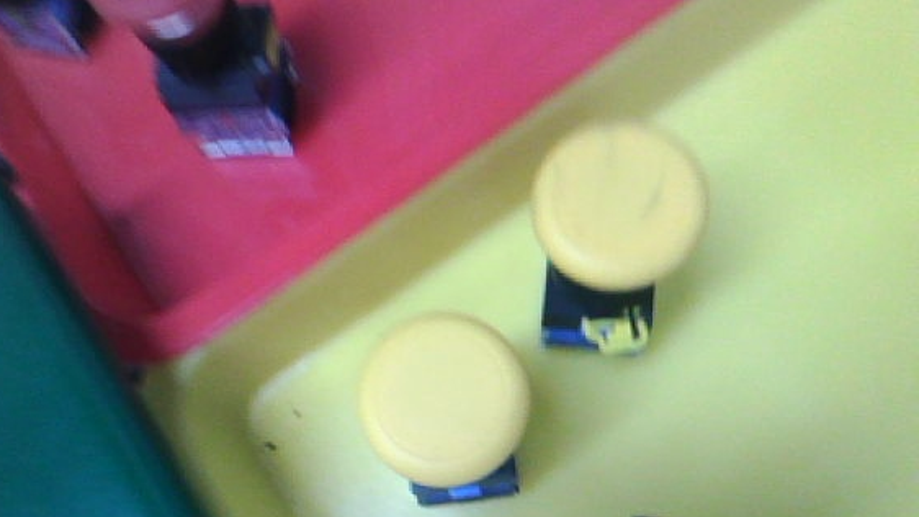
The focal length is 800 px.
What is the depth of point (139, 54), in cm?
29.6
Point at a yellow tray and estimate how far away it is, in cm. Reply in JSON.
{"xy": [761, 427], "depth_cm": 23.6}
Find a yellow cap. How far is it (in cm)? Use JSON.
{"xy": [618, 193], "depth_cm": 18.0}
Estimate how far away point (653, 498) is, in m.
0.237
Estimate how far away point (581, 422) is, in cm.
24.4
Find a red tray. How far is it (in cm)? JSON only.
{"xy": [172, 239], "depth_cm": 27.9}
